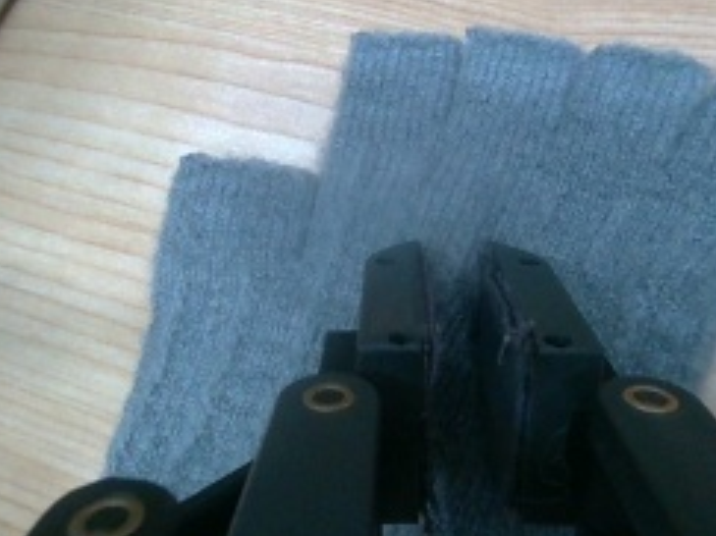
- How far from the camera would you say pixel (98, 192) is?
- 5.8 inches
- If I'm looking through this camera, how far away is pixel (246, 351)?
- 4.2 inches
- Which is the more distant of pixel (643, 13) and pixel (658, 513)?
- Pixel (643, 13)
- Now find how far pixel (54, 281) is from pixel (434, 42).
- 3.8 inches
